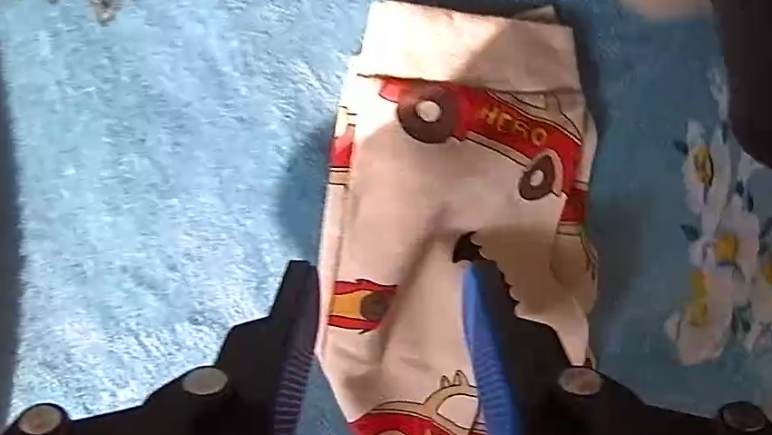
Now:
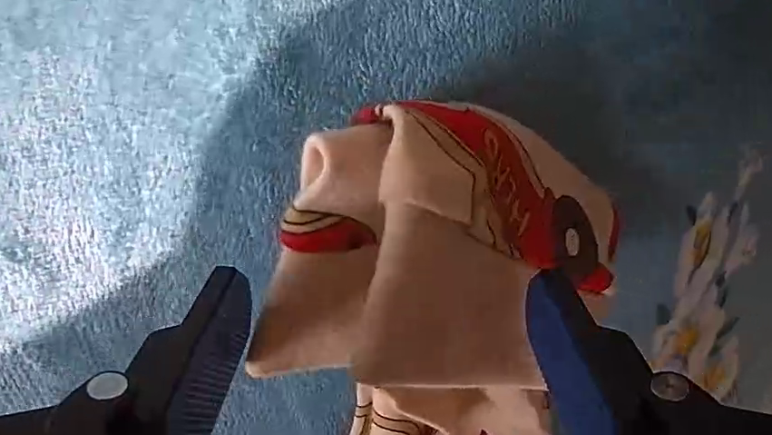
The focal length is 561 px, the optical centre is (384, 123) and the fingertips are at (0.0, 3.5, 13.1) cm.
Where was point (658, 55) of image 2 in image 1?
[602, 40]
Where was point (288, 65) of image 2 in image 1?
[324, 155]
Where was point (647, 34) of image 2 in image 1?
[585, 29]
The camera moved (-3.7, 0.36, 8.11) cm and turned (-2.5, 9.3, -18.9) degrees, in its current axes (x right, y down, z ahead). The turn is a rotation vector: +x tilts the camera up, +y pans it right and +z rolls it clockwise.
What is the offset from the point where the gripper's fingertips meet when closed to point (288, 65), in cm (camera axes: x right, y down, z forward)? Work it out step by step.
Same point in image 1: (324, 155)
Lens distortion: small
Without the rotation = (324, 155) rotated by (2.5, -9.3, 18.9) degrees = (228, 94)
Shift in x = 228 - 288 = -60 px
Pixels from centre = 228 - 384 = -156 px
Depth = (focal length × move right - pixels from centre × move ahead) / shift = (561 × (-3.7) - (-156) × 8.11) / (-60) = (-2075.7 - (-1265.16)) / (-60) = -810.54 / (-60) = 13.5 cm
Right of the camera = (x - centre x) × depth / focal length = (288 - 384) × 13.5 / 561 = -2.3 cm
Down from the camera = (y - centre y) × depth / focal length = (65 - 123) × 13.5 / 561 = -1.4 cm
Offset = (right, down, depth) - fingertips = (-2.3, -1.4, 13.5) - (0.0, 3.5, 13.1) = (-2.3, -4.9, 0.4) cm
If I closed now, would that point be between the fingertips? no
